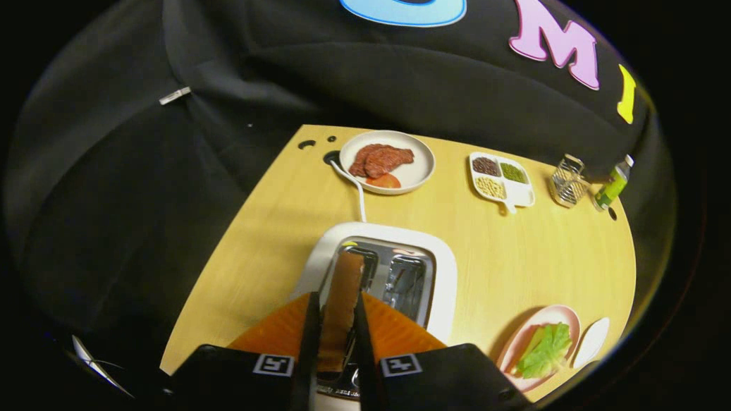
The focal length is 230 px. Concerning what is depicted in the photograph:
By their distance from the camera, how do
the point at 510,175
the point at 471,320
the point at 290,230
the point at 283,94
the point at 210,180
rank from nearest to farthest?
the point at 471,320 → the point at 290,230 → the point at 510,175 → the point at 283,94 → the point at 210,180

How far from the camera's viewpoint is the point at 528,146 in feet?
1.77

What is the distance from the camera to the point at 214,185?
642mm

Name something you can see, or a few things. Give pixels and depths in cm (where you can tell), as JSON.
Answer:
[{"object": "leafy greens", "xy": [546, 349]}, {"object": "white dish", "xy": [593, 342]}, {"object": "green bottle", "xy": [613, 187]}, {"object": "wooden table", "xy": [518, 261], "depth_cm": 32.6}, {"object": "pink plate", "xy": [564, 314]}, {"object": "wire basket", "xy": [567, 182]}]

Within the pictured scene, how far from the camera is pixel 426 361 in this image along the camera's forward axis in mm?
63

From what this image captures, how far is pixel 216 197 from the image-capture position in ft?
2.14

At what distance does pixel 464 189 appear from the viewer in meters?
0.44

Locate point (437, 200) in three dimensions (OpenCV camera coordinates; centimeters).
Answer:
(13.4, -1.1, 41.7)

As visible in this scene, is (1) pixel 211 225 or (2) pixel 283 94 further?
(1) pixel 211 225

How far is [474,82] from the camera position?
0.44 metres

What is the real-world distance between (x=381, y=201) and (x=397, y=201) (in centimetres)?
3.1

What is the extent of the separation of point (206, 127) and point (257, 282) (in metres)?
0.59

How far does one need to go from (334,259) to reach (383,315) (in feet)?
0.25

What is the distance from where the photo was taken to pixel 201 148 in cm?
57.2

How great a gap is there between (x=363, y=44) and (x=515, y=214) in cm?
53.4

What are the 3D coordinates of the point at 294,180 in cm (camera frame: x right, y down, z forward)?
(-14.9, -6.0, 46.7)

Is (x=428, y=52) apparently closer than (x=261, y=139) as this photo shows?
Yes

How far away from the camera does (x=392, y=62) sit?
17.37 inches
